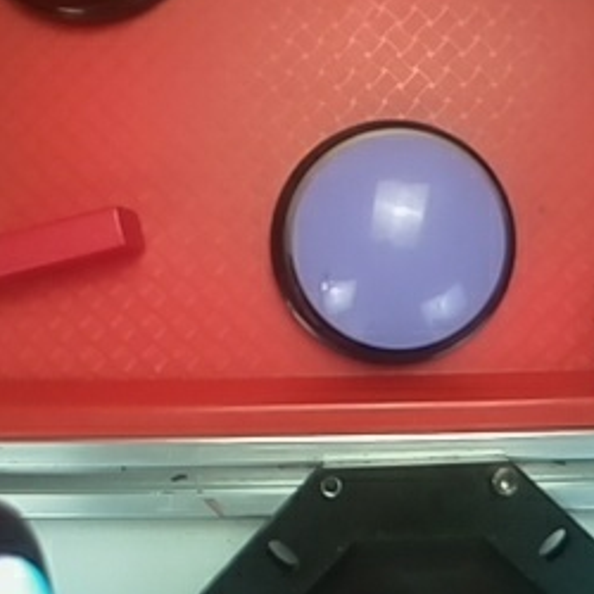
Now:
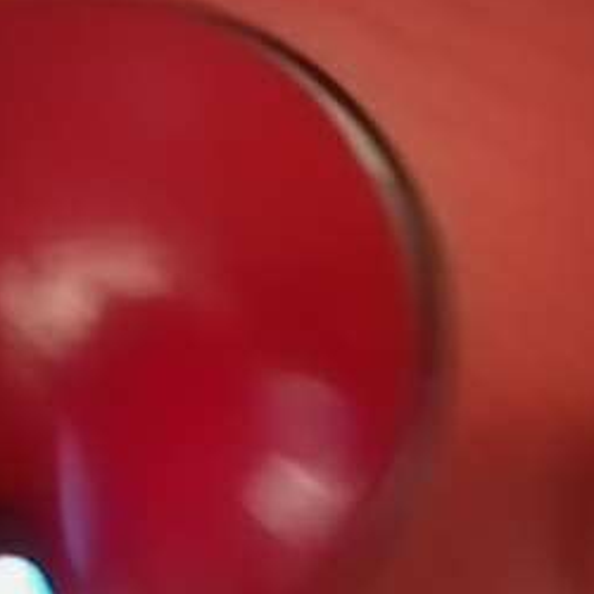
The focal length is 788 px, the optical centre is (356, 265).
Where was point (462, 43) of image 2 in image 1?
out of view
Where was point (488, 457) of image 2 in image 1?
out of view
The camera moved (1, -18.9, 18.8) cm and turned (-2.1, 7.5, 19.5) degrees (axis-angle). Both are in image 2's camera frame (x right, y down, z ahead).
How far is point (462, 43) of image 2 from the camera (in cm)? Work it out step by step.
Match in image 1: out of view, so can't triangulate
Depth ≈ 11.2 cm
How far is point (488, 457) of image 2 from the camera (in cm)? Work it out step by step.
Match in image 1: out of view, so can't triangulate
Depth ≈ 11.2 cm
